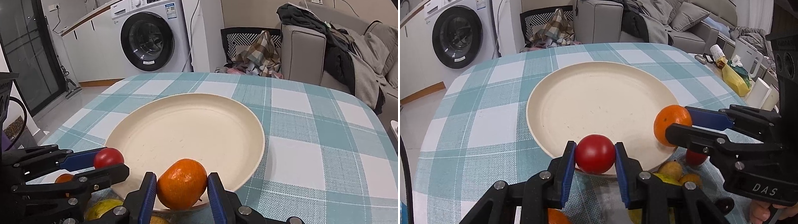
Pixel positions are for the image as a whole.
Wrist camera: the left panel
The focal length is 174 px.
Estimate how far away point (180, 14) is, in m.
0.935
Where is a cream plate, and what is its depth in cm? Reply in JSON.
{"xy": [202, 121], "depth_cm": 25.0}
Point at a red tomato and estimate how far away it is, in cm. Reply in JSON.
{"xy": [108, 157], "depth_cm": 15.6}
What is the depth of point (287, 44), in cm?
69.1
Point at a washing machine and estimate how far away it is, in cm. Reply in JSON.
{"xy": [151, 34], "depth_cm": 133.6}
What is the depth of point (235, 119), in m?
0.231
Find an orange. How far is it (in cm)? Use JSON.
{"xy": [182, 188], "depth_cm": 10.8}
